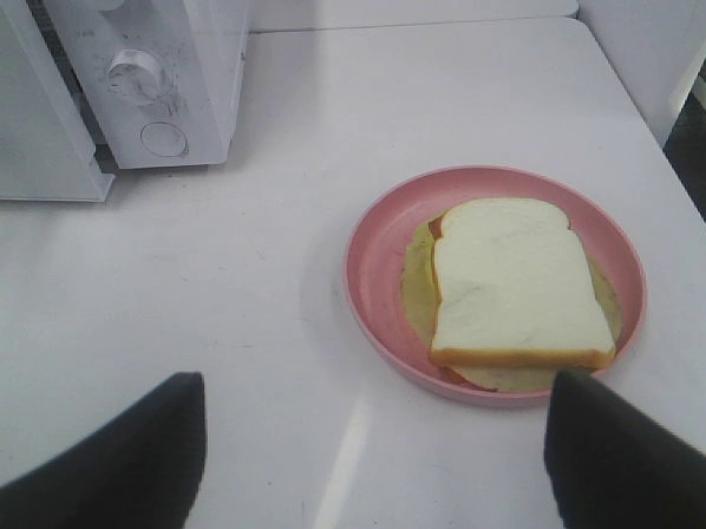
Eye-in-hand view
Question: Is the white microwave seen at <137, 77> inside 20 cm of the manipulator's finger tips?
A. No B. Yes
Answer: A

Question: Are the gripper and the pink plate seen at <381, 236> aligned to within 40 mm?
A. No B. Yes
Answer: A

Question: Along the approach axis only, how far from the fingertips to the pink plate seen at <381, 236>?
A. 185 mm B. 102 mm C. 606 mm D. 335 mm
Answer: D

